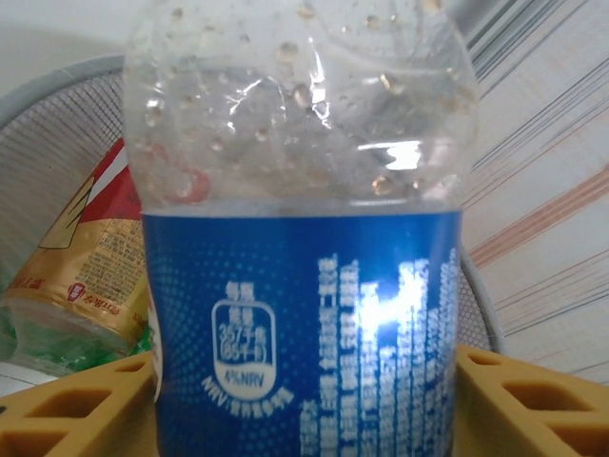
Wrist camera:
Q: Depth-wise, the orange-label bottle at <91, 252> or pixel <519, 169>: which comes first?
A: orange-label bottle at <91, 252>
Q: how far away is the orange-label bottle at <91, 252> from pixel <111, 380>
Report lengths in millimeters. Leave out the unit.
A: 94
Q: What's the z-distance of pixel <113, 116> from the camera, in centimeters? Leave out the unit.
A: 18.3
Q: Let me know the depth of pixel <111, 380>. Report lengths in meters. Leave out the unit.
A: 0.074
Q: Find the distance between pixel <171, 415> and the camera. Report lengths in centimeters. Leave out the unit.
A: 6.5
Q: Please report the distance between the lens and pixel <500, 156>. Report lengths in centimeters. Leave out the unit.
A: 54.1
